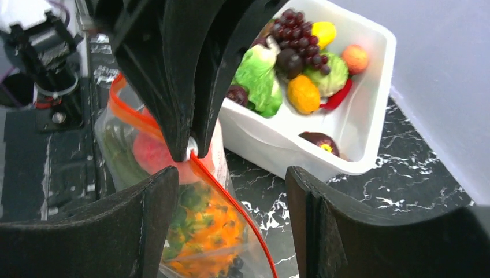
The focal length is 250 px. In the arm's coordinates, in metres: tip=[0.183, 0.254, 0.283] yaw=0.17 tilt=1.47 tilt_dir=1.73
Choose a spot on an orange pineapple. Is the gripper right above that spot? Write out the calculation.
Orange pineapple: pixel (214, 232)
Where the gripper would land: (213, 218)
Gap right in the picture ≈ 0.002 m
Gap up in the picture ≈ -0.010 m
Picture right, in the arm's axes = (cos(yaw), sin(yaw)) = (cos(0.17), sin(0.17)) = (0.986, 0.169)
Picture up, in the arm's axes = (-sin(yaw), cos(yaw)) = (-0.169, 0.986)
Move = gap right · picture right + gap up · picture up = 0.002 · (0.986, 0.169) + (-0.010) · (-0.169, 0.986) = (0.004, -0.010) m
Target = tip + move = (0.183, 0.254) + (0.004, -0.010) = (0.187, 0.244) m
Length of the move = √(0.004² + (-0.010)²) = 0.011 m
Lined up (within 0.02 m)? 0.011 < 0.02, so yes
